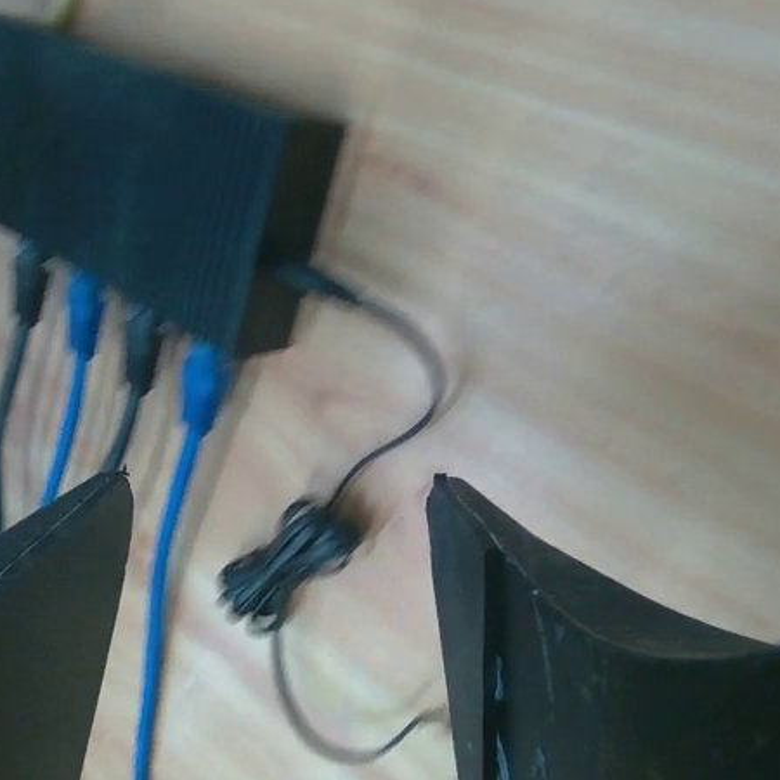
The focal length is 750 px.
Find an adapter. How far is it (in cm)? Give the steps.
Position in the image: (146, 172)
Endpoints: (93, 274), (159, 72)
Apparent size = sqrt((159 - 93)^2 + (274 - 72)^2) = 213 px
Physical size ≈ 6.2 cm
Depth = focal length * physical size / apparent size = 750 * 6.2 / 213 = 21.8 cm
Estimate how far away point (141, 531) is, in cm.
28.7
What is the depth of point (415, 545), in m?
0.21
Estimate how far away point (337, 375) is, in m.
0.21
